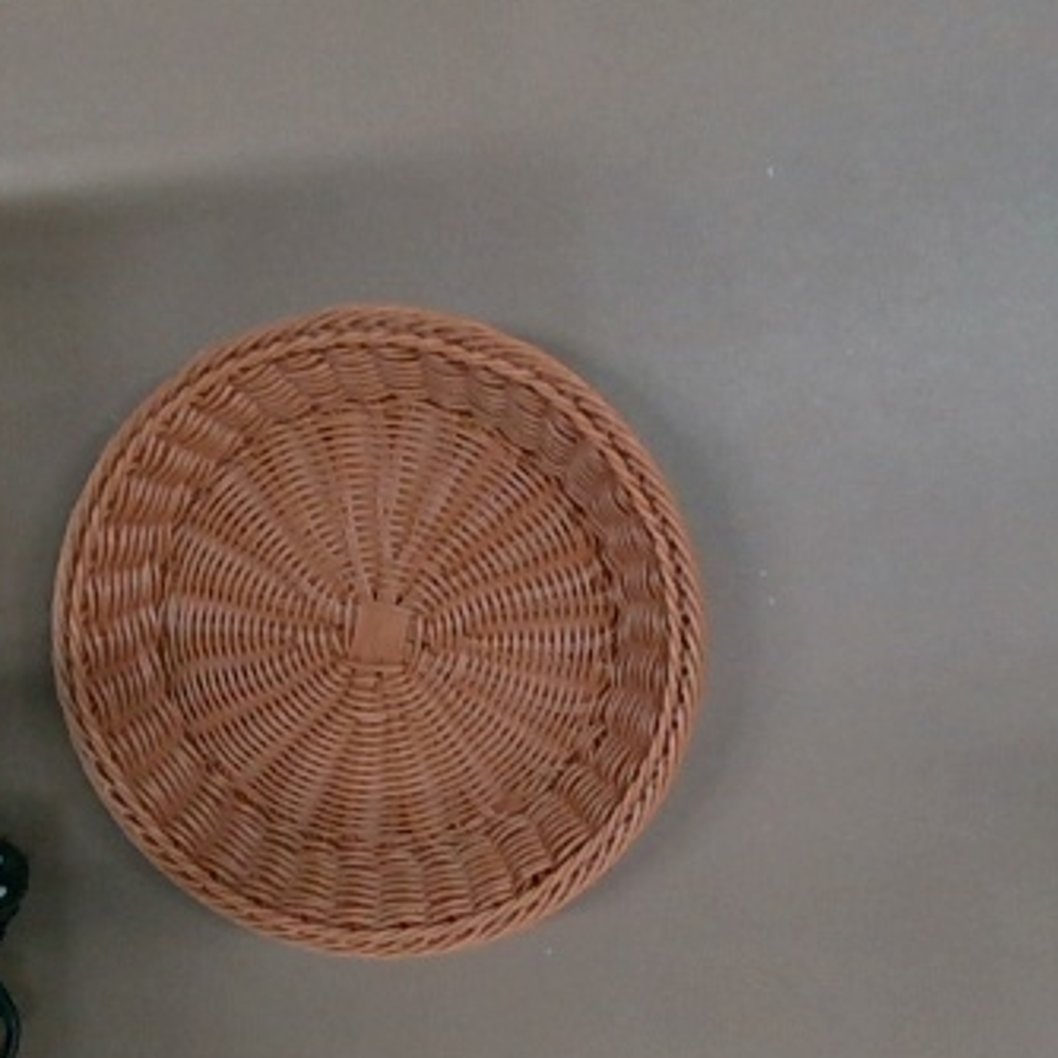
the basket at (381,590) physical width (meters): 0.290
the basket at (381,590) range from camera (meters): 0.584
